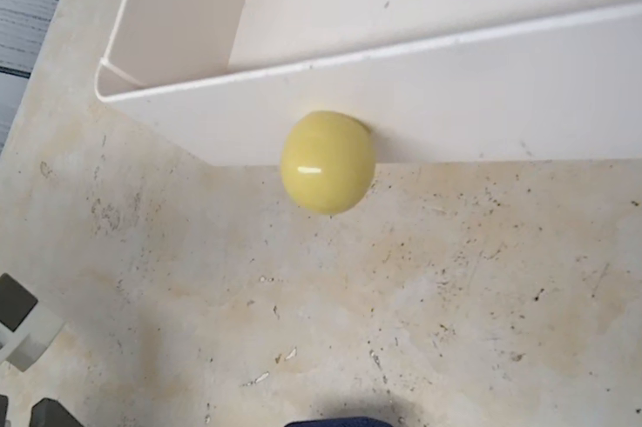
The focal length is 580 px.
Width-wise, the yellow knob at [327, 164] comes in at 3 cm.
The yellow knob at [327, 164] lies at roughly 16 cm from the camera.
